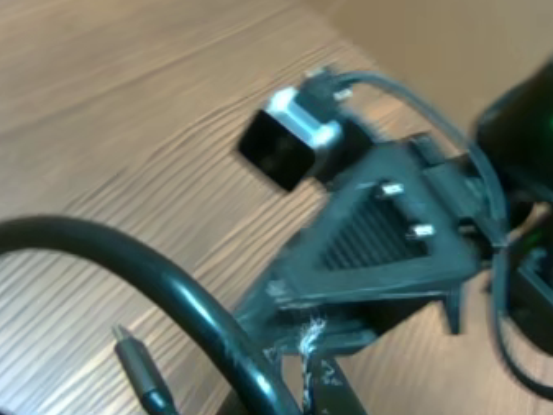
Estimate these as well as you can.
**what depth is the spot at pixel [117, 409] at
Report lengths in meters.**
That's 0.411 m.

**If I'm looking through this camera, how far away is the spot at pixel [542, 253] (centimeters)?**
Maybe 27.1 cm.

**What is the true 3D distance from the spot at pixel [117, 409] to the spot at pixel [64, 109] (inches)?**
11.7 in or so.

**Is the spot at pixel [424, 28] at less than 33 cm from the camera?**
no

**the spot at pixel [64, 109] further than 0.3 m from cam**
yes

